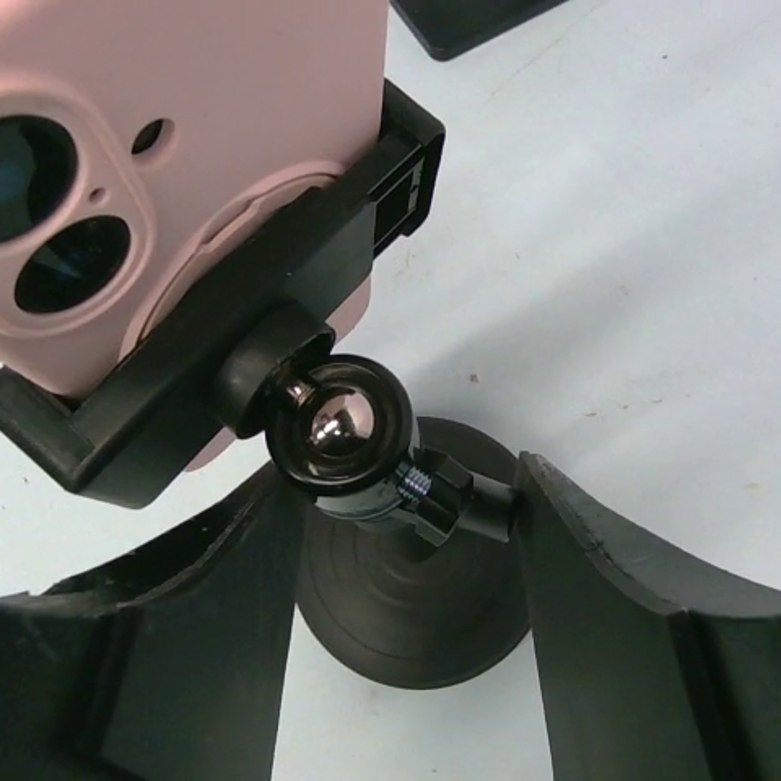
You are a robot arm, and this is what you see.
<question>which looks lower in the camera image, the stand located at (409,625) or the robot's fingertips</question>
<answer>the stand located at (409,625)</answer>
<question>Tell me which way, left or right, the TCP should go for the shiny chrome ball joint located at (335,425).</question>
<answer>left</answer>
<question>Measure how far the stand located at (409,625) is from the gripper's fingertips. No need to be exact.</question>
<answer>about 14 centimeters</answer>
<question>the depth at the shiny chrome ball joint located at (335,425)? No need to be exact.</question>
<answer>about 12 centimeters</answer>
